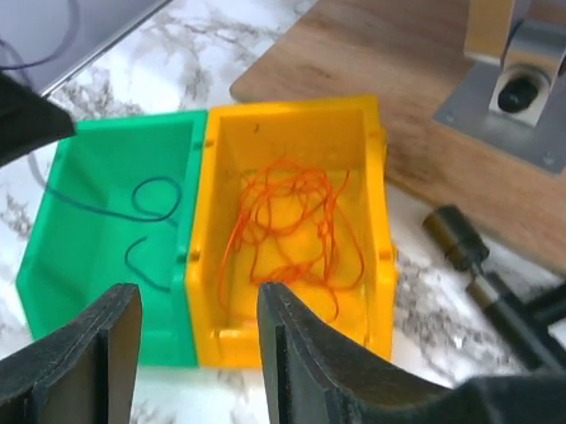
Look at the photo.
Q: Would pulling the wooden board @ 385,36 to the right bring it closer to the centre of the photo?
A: No
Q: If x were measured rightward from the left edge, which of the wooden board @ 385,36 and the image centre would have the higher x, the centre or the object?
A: The object
